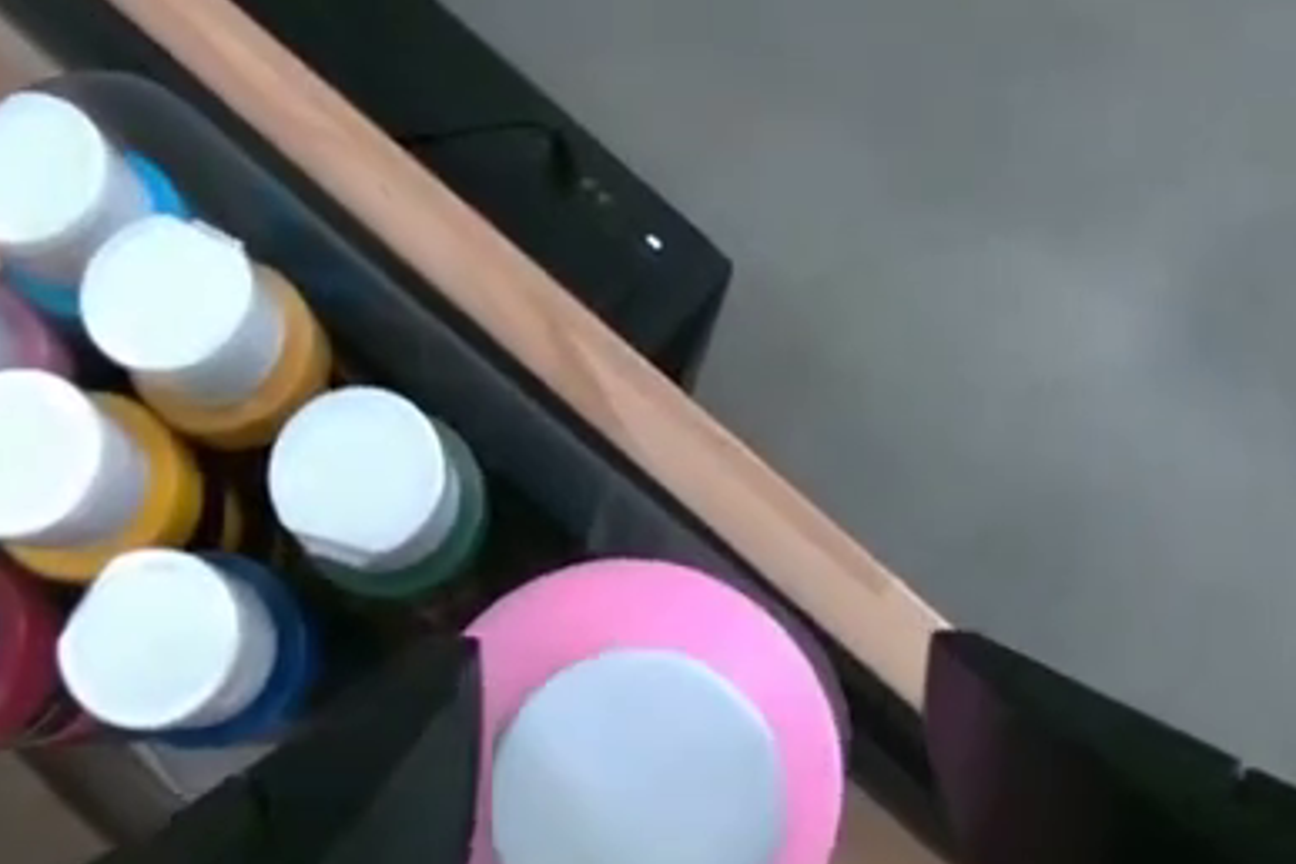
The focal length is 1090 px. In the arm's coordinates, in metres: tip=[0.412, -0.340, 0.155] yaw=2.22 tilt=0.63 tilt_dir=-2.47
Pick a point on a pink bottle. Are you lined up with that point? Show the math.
Pink bottle: pixel (641, 768)
Going straight down, the gripper lands at: (727, 676)
Offset right in the picture: about -0.008 m
Offset up in the picture: about -0.009 m
Picture right, in the arm's axes = (cos(yaw), sin(yaw)) = (cos(2.22), sin(2.22)) = (-0.605, 0.797)
Picture up, in the arm's axes = (-sin(yaw), cos(yaw)) = (-0.797, -0.605)
Move = offset right * picture right + offset up * picture up = -0.008 * (-0.605, 0.797) + (-0.009) * (-0.797, -0.605) = (0.012, -0.001) m
Target = tip + move = (0.412, -0.340) + (0.012, -0.001) = (0.424, -0.341) m
Distance to move = sqrt(0.012^2 + (-0.001)^2) = 0.012 m
Lined up (within 0.02 m)? 0.012 < 0.02, so yes
